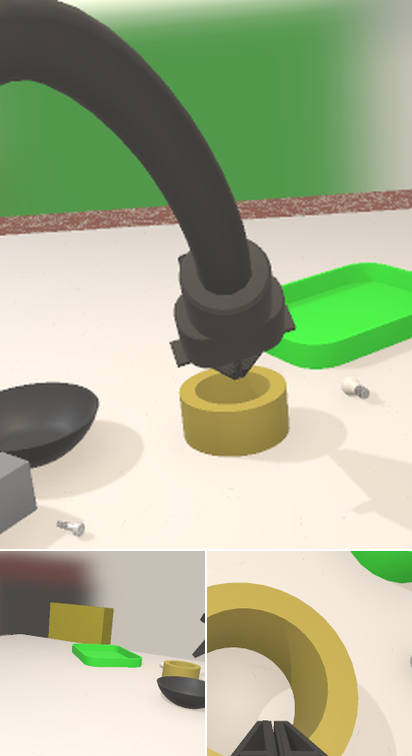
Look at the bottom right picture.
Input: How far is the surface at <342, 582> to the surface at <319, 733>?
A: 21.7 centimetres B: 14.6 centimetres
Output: B
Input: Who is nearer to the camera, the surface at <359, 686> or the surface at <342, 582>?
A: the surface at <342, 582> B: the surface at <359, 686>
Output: B
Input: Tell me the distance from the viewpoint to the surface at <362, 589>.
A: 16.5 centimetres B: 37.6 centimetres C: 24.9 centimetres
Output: C
